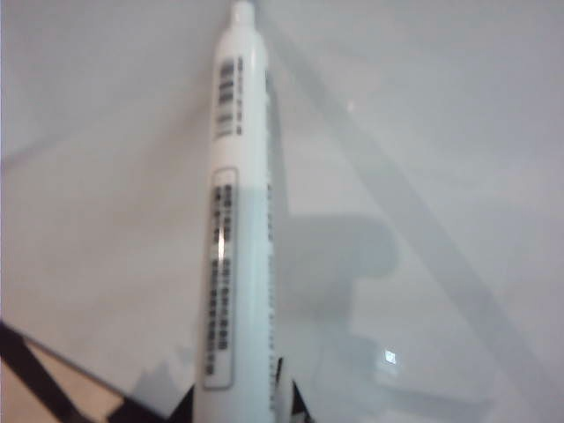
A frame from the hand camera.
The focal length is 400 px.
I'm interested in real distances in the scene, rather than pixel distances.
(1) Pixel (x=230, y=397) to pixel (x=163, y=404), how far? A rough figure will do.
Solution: approx. 47 cm
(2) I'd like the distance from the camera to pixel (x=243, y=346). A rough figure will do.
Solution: approx. 8 cm
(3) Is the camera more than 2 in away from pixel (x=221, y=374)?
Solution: yes
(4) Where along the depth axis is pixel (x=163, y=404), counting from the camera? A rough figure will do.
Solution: approx. 48 cm
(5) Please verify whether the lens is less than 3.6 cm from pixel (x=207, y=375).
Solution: no
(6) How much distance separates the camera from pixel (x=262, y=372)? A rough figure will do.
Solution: approx. 8 cm
